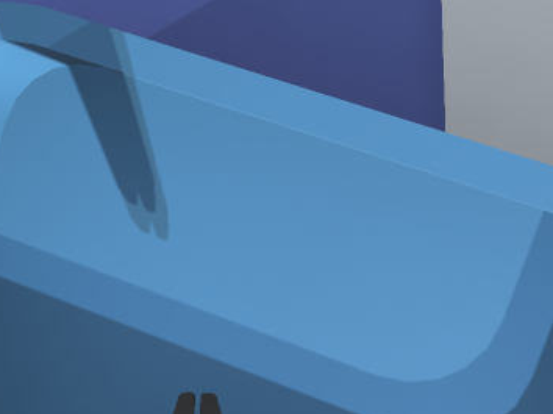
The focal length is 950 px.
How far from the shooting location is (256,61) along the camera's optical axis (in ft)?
0.562

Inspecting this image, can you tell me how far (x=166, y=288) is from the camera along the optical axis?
17.0cm

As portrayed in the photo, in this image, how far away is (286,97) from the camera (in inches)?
5.33

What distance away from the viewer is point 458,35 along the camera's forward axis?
6.44 inches

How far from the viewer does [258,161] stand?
167 millimetres

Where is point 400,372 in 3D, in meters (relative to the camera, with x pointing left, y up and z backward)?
(-0.021, -0.028, -0.163)

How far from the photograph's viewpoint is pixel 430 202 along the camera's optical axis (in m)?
0.162

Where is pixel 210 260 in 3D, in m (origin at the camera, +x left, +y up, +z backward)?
(0.012, -0.009, -0.169)

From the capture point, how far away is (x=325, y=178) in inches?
6.49

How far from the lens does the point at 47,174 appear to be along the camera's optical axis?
0.569 ft
